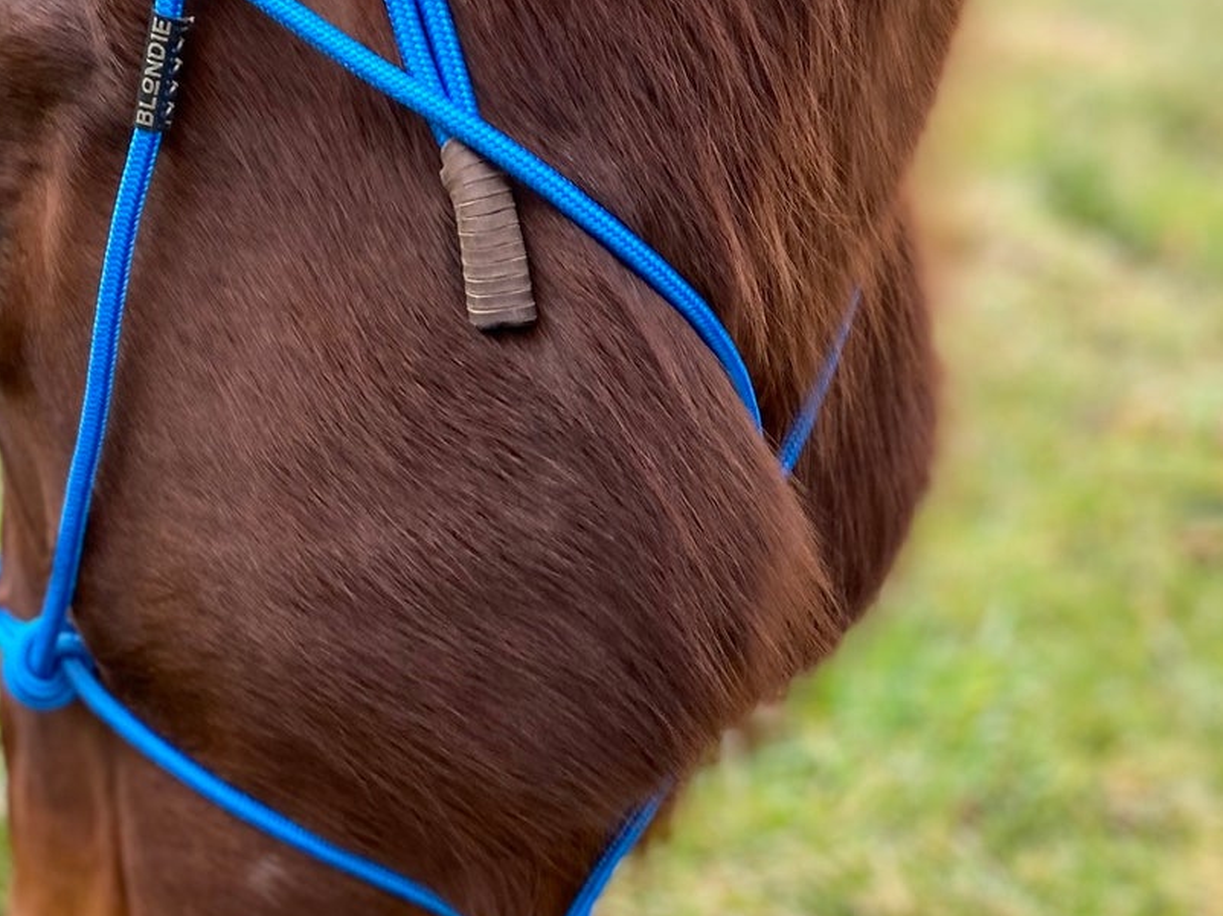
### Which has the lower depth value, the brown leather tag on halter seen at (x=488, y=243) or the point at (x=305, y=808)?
The brown leather tag on halter seen at (x=488, y=243)

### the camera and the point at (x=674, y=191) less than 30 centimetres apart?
No

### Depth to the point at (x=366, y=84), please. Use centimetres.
~57.3 centimetres

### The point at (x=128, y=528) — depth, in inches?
~24.8 inches

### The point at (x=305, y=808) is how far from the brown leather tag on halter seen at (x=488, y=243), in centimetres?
~18.3 centimetres

